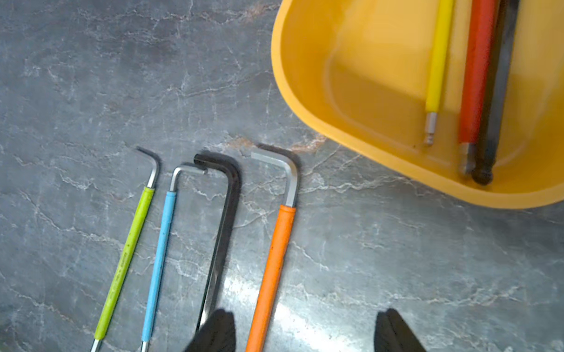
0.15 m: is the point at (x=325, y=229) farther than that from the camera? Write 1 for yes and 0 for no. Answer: 1
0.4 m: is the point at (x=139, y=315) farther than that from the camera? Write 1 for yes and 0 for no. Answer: 0
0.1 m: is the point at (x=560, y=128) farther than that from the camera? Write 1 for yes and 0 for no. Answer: 1
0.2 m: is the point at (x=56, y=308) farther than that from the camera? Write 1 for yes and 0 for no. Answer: 1
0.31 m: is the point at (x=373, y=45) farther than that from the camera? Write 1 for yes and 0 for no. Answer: 0
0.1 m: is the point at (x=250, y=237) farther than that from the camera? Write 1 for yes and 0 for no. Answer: 1
